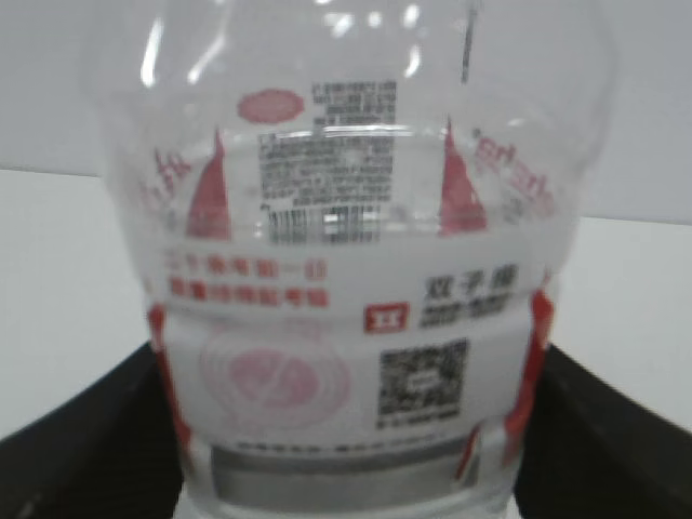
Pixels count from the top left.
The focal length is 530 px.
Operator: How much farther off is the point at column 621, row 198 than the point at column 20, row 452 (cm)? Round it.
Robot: 28 centimeters
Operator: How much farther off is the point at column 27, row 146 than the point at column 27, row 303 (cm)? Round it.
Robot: 14 centimeters
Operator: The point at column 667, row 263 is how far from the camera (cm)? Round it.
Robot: 30 centimeters
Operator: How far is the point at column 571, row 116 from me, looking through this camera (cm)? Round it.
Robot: 32 centimeters
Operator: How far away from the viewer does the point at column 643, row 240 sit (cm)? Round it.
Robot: 32 centimeters
